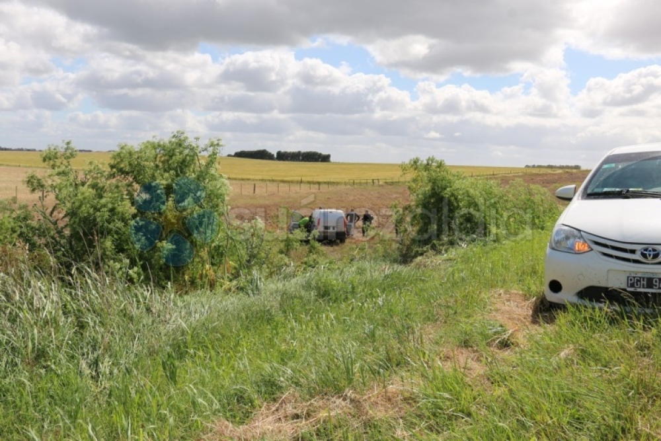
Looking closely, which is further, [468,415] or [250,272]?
[250,272]

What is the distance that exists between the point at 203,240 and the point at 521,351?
7059mm

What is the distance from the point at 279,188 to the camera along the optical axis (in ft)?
188

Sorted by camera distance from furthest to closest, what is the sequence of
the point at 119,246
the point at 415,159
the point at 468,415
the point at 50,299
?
the point at 415,159 > the point at 119,246 > the point at 50,299 > the point at 468,415

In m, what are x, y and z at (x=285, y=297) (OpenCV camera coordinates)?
(-0.58, 1.00, 7.28)

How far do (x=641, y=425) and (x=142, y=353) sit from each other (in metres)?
4.34

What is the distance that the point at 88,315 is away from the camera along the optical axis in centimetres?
624

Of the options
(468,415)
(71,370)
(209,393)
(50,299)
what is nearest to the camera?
(468,415)

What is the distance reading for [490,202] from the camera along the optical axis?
13602mm

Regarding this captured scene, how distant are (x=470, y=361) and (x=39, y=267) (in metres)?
6.82

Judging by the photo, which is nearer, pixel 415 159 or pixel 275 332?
pixel 275 332

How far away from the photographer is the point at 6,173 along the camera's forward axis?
208 feet

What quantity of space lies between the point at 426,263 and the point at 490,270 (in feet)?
8.05

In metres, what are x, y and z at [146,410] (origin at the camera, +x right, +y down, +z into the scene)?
(-1.37, 1.42, 4.18)

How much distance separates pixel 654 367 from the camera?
12.1ft

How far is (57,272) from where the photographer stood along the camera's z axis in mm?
7883

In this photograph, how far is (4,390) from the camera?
5.04 m

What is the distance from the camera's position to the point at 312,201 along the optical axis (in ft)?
132

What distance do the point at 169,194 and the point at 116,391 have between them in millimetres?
5896

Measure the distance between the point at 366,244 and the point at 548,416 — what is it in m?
11.2

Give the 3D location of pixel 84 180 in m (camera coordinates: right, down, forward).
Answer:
(-4.30, -0.70, 9.79)

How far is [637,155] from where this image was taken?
646 cm
